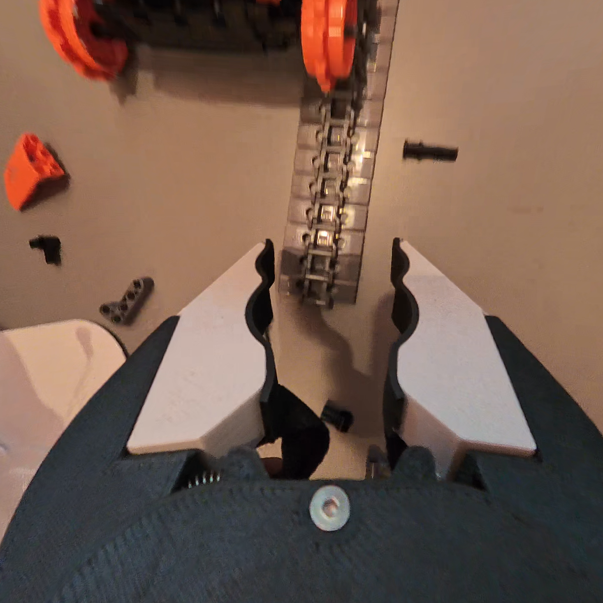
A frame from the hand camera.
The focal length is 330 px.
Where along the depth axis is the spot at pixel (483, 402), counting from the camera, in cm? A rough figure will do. about 7 cm
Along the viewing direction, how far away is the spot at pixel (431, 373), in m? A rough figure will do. about 0.07 m
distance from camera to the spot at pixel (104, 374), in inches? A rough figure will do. about 8 in
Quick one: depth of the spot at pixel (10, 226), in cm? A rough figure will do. about 21 cm
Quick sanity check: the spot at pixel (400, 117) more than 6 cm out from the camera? yes
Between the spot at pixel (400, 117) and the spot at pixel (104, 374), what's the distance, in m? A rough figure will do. about 0.21 m
